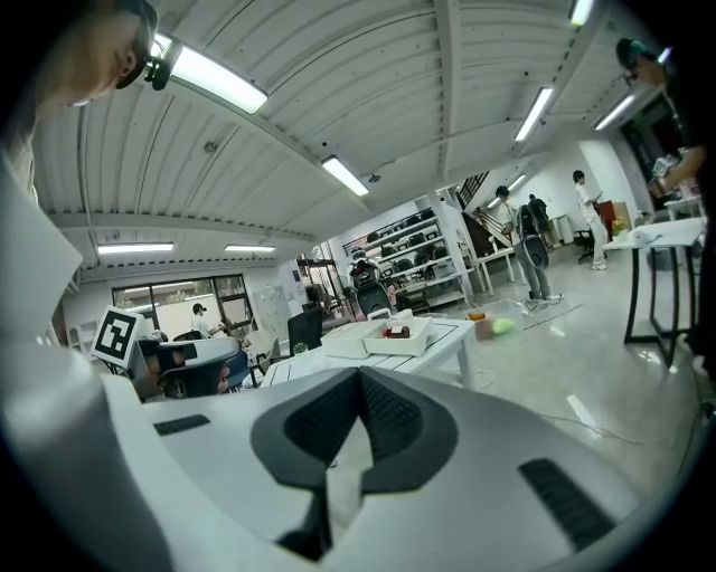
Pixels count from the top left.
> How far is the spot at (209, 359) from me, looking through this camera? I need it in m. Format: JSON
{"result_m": 0.14}
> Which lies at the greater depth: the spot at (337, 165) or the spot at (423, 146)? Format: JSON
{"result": "spot at (423, 146)"}
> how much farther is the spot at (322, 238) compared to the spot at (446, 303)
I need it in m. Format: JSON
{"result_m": 1.20}
